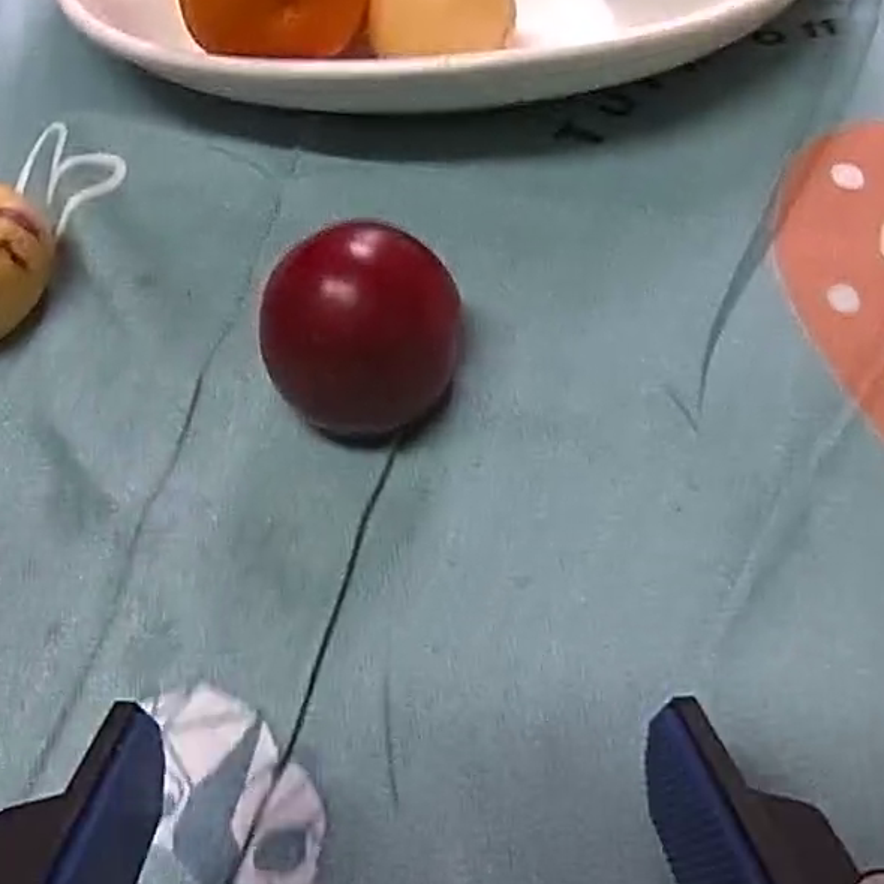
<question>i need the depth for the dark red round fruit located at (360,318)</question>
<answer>16.1 cm</answer>
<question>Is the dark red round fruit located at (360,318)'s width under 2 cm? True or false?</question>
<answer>False</answer>
